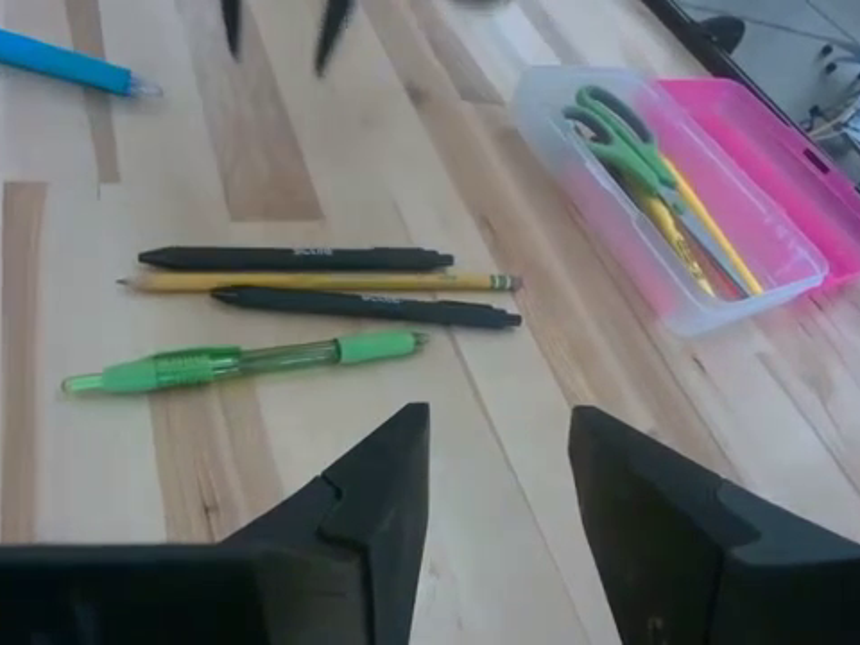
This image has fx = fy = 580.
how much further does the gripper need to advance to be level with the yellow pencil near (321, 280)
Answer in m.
0.162 m
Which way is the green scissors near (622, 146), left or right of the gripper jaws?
Right
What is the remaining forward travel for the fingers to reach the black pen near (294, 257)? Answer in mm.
165 mm
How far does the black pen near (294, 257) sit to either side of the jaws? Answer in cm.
Left 8.1 cm
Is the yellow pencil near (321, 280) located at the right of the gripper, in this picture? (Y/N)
N
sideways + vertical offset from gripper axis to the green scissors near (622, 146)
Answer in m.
Right 0.111 m, then up 0.033 m
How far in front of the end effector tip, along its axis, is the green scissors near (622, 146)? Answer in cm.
32.7 cm
